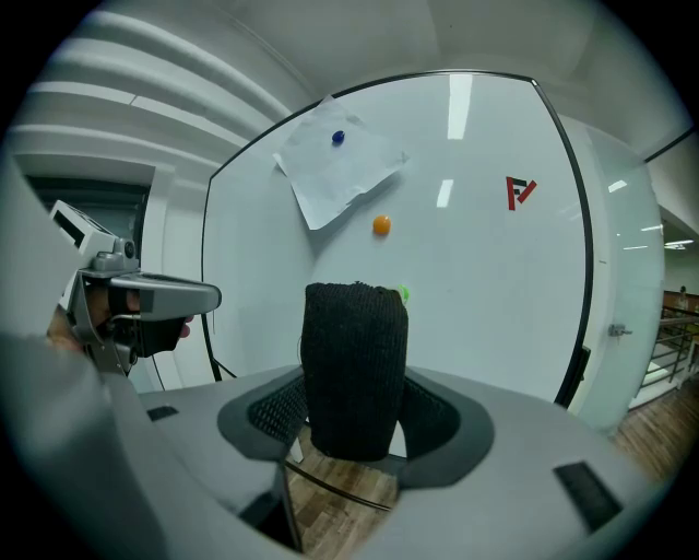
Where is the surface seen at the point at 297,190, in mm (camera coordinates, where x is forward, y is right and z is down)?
(334, -121, -204)

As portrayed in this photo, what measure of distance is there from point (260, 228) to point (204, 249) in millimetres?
457

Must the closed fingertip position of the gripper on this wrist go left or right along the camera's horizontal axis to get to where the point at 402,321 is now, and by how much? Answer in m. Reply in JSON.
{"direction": "right", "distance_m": 0.033}

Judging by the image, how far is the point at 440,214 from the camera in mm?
229

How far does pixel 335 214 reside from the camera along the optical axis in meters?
0.278

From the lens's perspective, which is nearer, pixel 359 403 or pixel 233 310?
pixel 359 403

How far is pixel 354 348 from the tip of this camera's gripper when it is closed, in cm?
3.6

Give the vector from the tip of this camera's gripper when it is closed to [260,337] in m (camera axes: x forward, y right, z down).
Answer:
(0.322, -0.255, 0.107)

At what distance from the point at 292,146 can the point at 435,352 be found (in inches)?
21.71

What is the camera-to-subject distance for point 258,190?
0.406m

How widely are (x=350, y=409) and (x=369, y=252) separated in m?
0.239

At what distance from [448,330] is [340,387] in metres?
0.219

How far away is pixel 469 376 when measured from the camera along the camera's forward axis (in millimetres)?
217

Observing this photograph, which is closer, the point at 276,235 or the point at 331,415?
the point at 331,415

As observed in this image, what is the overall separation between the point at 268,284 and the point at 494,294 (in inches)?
18.47

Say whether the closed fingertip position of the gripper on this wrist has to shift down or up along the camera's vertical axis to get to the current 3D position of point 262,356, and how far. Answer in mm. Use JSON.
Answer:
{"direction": "down", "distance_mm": 167}

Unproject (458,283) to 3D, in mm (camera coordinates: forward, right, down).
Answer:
(224, 161, 3)

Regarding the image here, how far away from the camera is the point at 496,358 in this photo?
198 millimetres

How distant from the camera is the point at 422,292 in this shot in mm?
248

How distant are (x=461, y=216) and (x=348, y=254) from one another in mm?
198

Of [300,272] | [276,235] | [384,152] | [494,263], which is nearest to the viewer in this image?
[494,263]

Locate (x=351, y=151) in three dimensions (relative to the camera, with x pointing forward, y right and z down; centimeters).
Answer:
(28.0, -0.1, -26.1)

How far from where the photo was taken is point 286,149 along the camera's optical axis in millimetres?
343

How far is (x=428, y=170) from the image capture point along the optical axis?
229 millimetres

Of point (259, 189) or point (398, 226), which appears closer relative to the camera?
point (398, 226)

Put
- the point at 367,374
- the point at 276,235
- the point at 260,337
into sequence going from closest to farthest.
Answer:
the point at 367,374 < the point at 276,235 < the point at 260,337

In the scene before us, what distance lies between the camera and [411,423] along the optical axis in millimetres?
74
